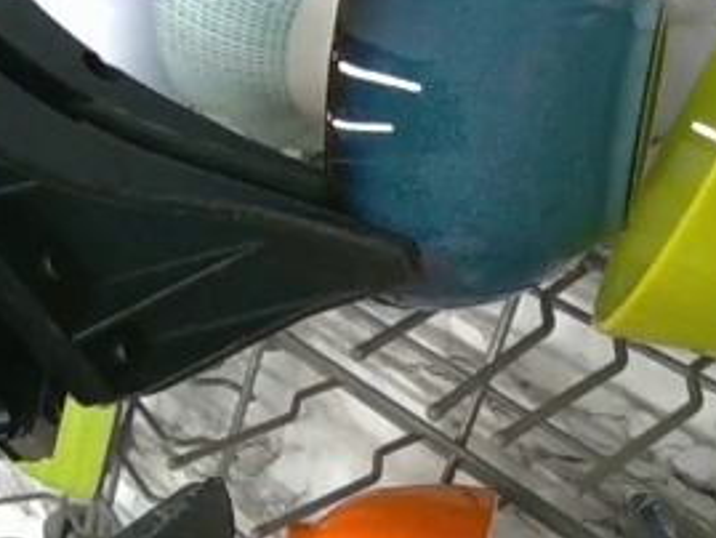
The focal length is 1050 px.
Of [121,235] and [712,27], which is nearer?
[121,235]

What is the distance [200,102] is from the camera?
33.6cm

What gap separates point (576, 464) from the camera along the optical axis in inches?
14.59

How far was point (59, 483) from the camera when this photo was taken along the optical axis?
0.429 meters

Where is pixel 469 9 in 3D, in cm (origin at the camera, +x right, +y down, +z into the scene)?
(2.5, -5.6, 23.2)

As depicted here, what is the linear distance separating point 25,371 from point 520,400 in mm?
201

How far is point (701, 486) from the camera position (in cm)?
33.7

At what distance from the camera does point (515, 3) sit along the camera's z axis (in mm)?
232

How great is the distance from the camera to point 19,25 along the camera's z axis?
0.751 feet

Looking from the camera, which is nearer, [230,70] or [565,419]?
[230,70]

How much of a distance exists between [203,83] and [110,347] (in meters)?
0.107

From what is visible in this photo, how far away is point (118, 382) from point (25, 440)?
0.025m

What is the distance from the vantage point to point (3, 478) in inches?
25.32

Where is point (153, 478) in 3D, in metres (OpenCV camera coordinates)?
(-0.105, 0.108, 0.542)

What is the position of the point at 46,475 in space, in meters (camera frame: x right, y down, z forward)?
(-0.126, 0.084, 0.431)

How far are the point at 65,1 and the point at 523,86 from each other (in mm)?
207

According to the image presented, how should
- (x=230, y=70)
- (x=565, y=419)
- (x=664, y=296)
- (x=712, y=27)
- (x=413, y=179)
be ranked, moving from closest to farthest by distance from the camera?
(x=664, y=296), (x=413, y=179), (x=230, y=70), (x=712, y=27), (x=565, y=419)

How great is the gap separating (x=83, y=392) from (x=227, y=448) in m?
0.227

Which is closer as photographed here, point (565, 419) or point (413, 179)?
point (413, 179)

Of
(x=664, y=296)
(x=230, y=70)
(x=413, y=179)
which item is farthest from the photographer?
(x=230, y=70)

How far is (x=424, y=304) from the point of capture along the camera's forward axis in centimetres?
26.7

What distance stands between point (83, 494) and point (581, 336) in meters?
0.210

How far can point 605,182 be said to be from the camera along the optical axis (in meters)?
0.249
